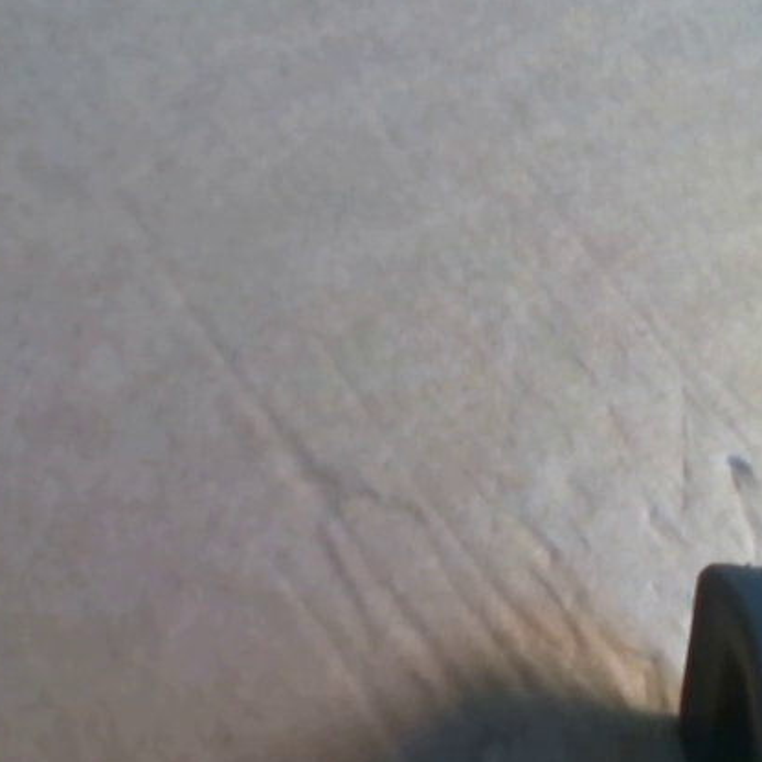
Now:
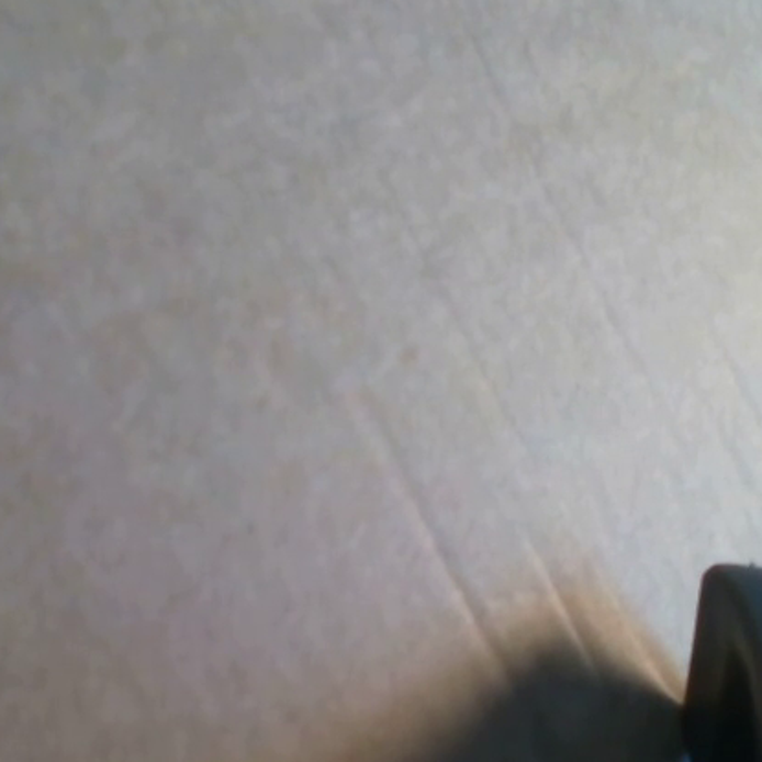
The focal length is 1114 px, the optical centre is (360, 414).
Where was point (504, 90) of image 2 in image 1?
out of view
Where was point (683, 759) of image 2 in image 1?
on the gripper
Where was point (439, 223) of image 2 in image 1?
out of view
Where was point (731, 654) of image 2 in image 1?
on the gripper
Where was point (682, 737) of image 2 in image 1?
on the gripper
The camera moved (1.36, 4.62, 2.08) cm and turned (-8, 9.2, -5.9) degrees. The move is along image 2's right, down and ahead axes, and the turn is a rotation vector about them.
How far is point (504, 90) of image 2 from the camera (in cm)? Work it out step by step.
Match in image 1: out of view, so can't triangulate
Depth by eye ≈ 13.4 cm
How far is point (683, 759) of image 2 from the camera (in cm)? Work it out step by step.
Match in image 1: it moves with the camera, so can't triangulate
Depth by eye ≈ 11.8 cm
